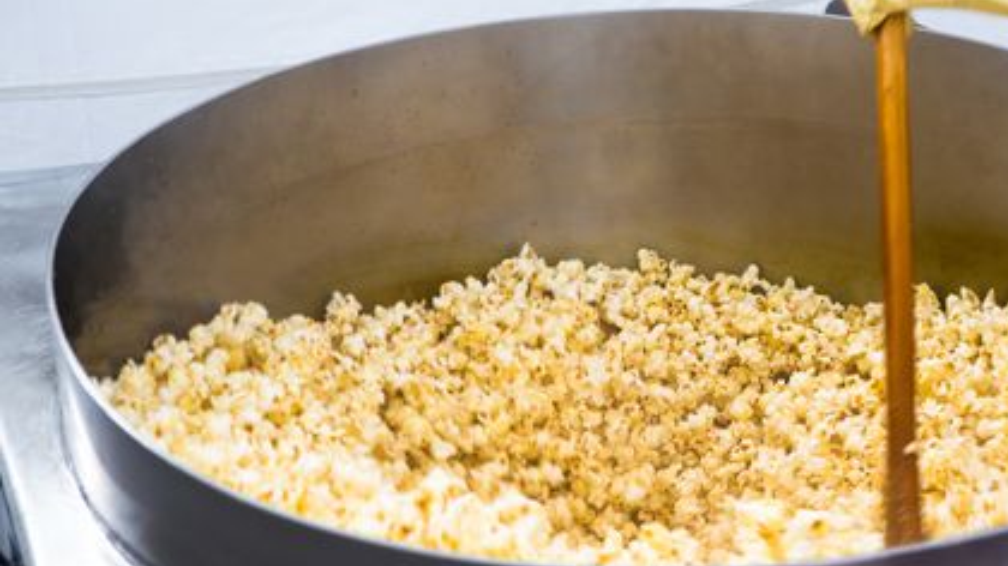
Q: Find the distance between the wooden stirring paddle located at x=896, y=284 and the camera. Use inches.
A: 53.2 inches
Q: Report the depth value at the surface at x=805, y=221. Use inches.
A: 68.4 inches
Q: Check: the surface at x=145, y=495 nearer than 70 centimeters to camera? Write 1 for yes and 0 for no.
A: 0
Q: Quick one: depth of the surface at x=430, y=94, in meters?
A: 1.664 meters
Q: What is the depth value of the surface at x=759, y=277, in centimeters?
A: 177.2 centimeters
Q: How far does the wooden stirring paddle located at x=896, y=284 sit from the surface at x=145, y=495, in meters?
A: 0.480 meters
